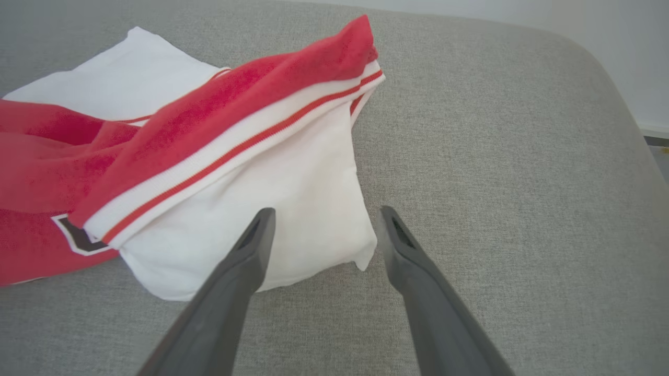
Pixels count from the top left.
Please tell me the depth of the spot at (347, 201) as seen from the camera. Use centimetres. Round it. 14 cm.
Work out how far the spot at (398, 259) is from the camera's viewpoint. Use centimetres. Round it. Close to 9 cm.
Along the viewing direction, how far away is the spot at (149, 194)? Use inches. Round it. Maybe 5 in.
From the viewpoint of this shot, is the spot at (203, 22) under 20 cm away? no
